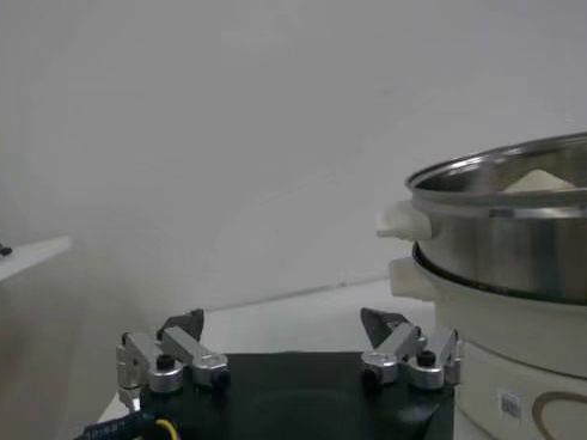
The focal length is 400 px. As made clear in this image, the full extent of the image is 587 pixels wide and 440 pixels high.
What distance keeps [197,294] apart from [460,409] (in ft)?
1.71

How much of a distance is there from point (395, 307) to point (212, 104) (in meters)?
0.46

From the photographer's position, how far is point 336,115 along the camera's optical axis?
0.70 metres

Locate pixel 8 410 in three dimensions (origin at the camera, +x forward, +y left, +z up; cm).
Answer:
(82.0, 63.9, -42.8)

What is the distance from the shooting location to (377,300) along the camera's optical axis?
26.38 inches

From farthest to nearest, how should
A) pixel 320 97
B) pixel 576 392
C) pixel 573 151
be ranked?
pixel 320 97
pixel 573 151
pixel 576 392

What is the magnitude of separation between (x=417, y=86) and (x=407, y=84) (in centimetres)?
1.9

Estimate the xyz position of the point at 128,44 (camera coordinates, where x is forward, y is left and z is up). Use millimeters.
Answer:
(677, 293, 310)

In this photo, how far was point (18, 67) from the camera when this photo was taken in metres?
0.68

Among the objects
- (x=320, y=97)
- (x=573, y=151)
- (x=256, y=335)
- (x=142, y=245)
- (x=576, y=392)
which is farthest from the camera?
(x=142, y=245)

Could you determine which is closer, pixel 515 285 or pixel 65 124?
pixel 515 285

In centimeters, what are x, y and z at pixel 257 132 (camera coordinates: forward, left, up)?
(70.5, 6.6, 15.7)

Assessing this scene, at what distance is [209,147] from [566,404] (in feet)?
1.98

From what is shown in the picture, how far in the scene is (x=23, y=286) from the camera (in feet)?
2.51

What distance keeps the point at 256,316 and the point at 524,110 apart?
0.57m

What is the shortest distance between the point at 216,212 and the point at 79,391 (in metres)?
0.51

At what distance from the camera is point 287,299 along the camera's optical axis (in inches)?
29.59

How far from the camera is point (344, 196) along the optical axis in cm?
72.9

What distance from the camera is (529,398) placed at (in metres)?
0.30

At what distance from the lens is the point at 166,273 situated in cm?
76.0

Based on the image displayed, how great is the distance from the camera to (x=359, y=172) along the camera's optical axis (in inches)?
28.33

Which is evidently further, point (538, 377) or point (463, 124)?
point (463, 124)

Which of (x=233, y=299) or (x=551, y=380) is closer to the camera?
(x=551, y=380)
